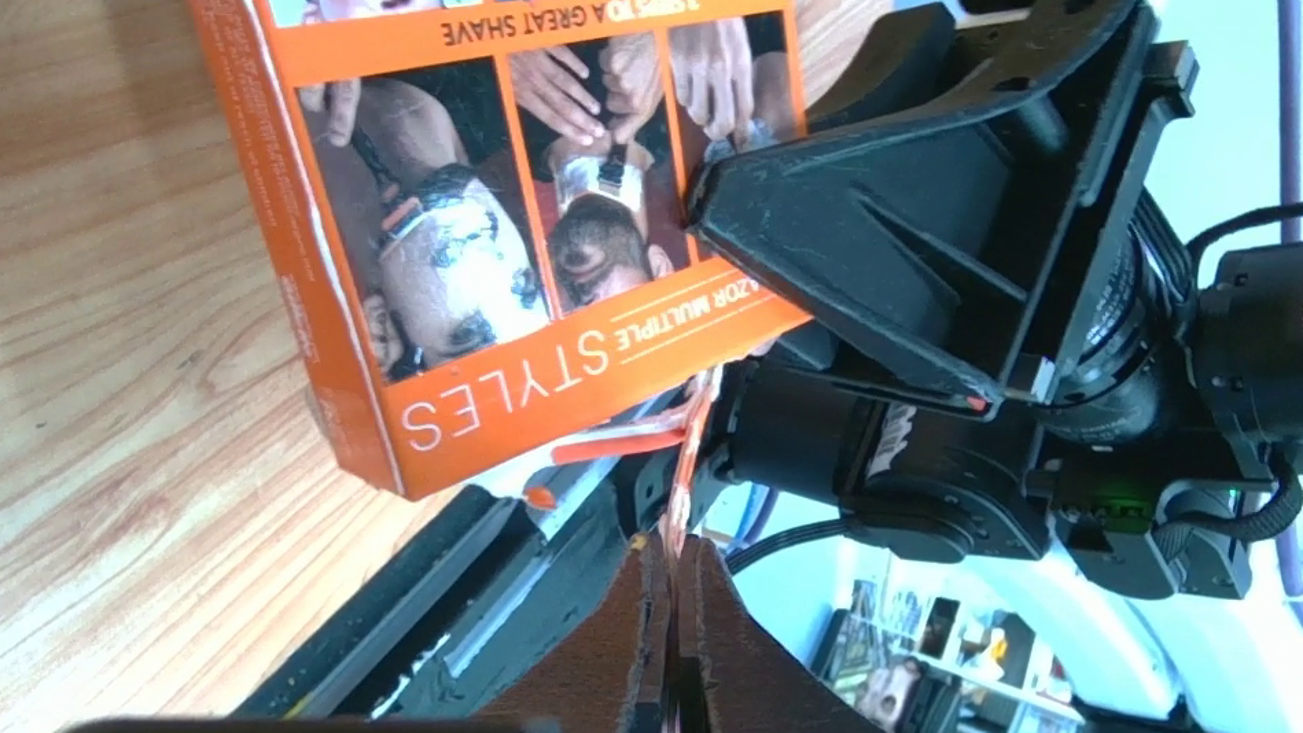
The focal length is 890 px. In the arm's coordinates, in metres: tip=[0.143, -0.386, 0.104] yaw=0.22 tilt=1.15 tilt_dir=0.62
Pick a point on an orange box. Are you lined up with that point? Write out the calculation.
Orange box: pixel (485, 89)
Where the gripper would land if it went straight down: (259, 431)
Error right in the picture ≈ 0.003 m
Error up in the picture ≈ 0.071 m
Picture right, in the arm's axes = (cos(yaw), sin(yaw)) = (cos(0.22), sin(0.22)) = (0.976, 0.218)
Picture up, in the arm's axes = (-sin(yaw), cos(yaw)) = (-0.218, 0.976)
Move = error right * picture right + error up * picture up = 0.003 * (0.976, 0.218) + 0.071 * (-0.218, 0.976) = (-0.013, 0.070) m
Goal = tip + move = (0.143, -0.386) + (-0.013, 0.070) = (0.130, -0.316) m
Distance to move = sqrt((-0.013)^2 + 0.070^2) = 0.071 m
Lined up (within 0.02 m)? 0.071 >= 0.02, so no
